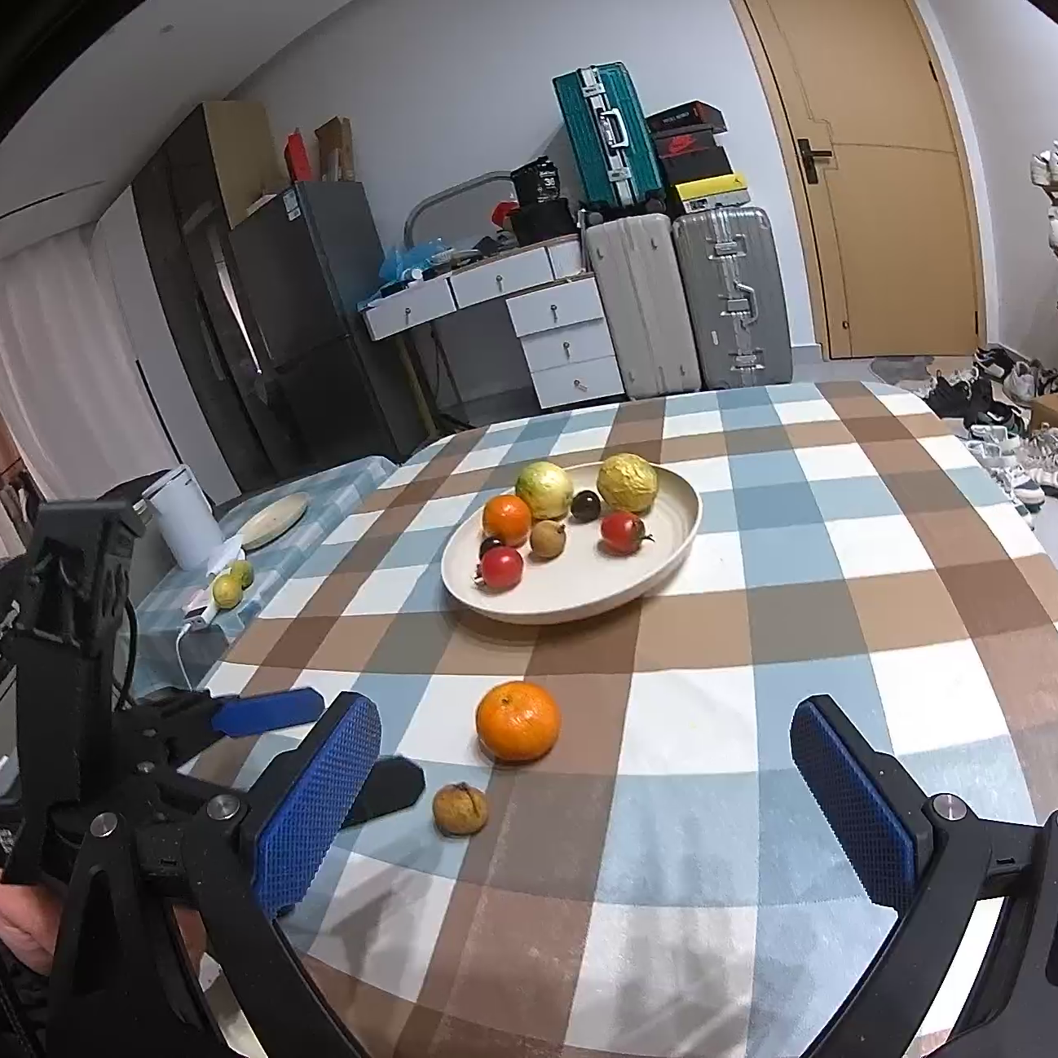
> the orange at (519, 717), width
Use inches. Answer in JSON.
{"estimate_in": 1.6}
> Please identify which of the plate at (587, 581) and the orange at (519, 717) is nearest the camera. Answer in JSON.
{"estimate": "orange"}
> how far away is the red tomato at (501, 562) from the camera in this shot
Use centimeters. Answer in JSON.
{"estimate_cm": 35.0}
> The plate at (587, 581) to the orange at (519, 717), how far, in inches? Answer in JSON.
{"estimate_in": 5.4}
